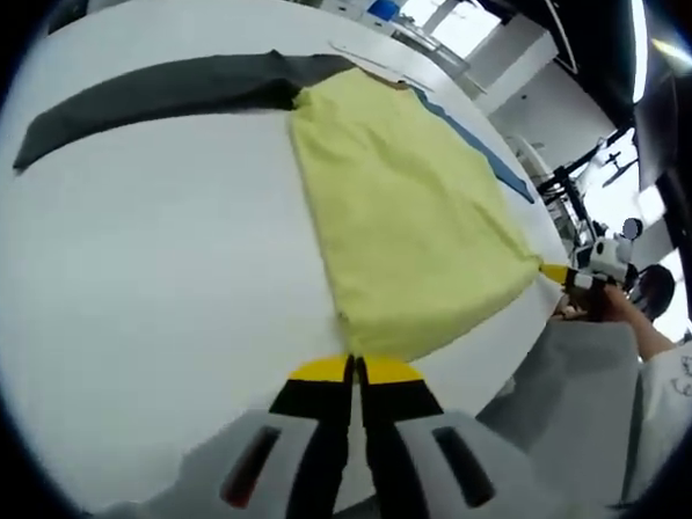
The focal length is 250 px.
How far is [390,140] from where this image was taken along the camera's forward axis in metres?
0.238

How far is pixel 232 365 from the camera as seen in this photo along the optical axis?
101mm

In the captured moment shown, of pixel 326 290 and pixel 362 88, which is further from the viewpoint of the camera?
pixel 362 88

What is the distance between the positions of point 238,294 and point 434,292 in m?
0.134

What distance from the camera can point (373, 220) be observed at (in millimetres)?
179

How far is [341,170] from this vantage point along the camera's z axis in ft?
0.607

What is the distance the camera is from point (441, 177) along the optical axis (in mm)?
255

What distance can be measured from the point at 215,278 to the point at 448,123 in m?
0.454

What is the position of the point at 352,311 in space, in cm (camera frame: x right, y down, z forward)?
(0.4, 3.0, 14.1)

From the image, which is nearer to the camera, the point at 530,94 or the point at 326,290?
the point at 326,290

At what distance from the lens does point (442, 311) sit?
16.7cm

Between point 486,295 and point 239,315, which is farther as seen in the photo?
point 486,295

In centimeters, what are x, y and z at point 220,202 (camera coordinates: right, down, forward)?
(-7.6, -3.4, 13.1)

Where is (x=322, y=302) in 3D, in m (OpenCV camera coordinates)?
(-0.013, 0.025, 0.137)

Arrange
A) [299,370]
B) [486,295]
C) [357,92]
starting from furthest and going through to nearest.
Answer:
[357,92] > [486,295] > [299,370]

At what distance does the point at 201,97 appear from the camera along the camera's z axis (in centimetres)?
15.0

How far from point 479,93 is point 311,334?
4.334 metres

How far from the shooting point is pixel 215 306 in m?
0.108

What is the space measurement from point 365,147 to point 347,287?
0.457ft

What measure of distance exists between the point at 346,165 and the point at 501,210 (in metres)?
0.272

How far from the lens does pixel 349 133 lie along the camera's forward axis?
209mm

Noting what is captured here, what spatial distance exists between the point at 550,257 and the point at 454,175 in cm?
36.2

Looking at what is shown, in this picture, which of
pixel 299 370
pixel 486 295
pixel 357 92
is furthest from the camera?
pixel 357 92
